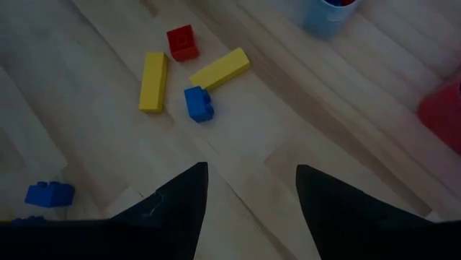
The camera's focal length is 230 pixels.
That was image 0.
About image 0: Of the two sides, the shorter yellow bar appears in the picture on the left.
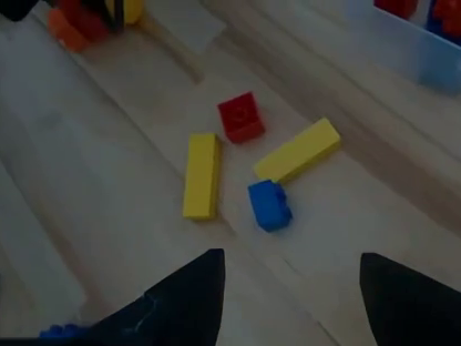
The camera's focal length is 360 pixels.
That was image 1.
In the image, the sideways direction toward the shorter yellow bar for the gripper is right.
